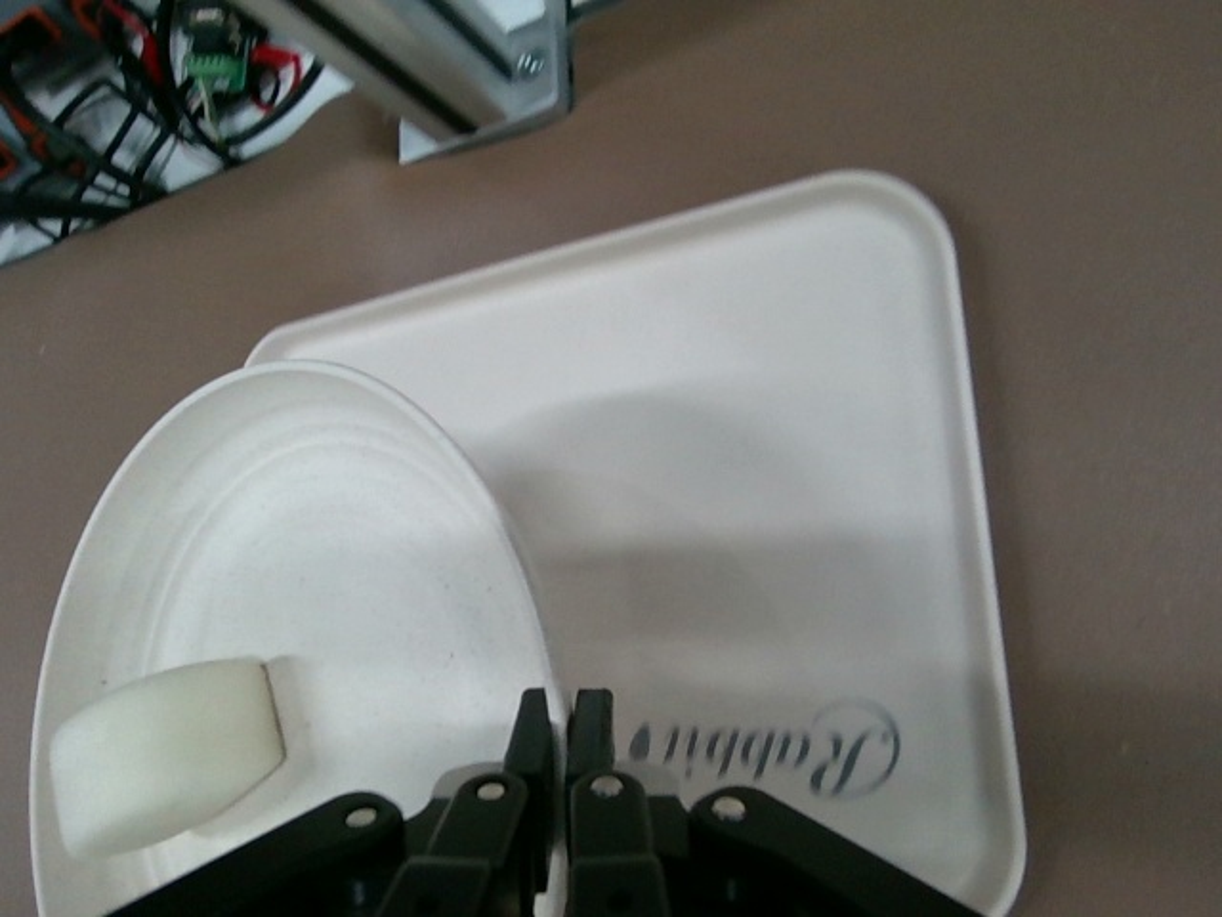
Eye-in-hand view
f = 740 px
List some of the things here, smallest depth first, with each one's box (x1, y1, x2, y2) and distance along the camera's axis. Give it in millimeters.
white cylindrical block: [52, 659, 284, 858], 191 mm
white oval plate: [31, 361, 561, 917], 212 mm
white rectangular tray: [250, 172, 1025, 915], 237 mm
aluminum profile frame: [235, 0, 571, 160], 271 mm

